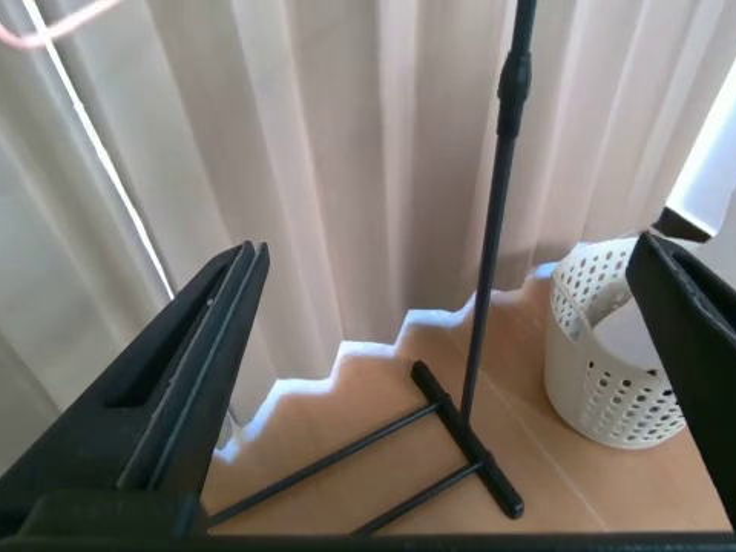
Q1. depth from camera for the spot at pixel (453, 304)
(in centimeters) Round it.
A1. It's about 130 centimeters away.

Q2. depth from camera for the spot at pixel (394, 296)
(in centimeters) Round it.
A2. It's about 114 centimeters away.

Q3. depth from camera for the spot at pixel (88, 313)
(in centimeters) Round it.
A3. It's about 83 centimeters away.

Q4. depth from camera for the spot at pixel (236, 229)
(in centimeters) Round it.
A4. It's about 86 centimeters away.

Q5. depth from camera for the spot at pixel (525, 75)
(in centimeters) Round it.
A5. It's about 53 centimeters away.

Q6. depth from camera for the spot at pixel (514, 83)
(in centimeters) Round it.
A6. It's about 53 centimeters away.

